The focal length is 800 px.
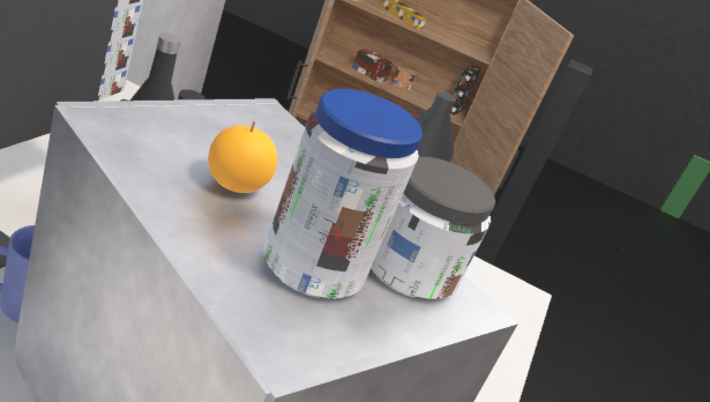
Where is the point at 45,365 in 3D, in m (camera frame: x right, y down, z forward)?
(-0.327, 0.174, 0.829)

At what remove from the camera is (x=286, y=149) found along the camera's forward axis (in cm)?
83.3

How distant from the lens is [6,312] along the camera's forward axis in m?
0.953

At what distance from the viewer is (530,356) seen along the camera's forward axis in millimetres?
1263

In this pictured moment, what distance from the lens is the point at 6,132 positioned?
1.019 meters

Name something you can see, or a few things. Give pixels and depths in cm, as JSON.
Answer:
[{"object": "jar", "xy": [434, 230], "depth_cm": 64.2}]

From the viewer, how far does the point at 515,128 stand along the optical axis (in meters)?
2.678

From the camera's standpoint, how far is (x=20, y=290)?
929 millimetres

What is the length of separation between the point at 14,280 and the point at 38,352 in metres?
0.126

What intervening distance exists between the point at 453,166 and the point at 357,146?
6.15 inches

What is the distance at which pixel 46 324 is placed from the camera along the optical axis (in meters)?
0.816

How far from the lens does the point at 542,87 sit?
8.454 feet

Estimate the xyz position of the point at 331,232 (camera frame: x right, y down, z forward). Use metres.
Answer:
(-0.017, 0.024, 0.597)
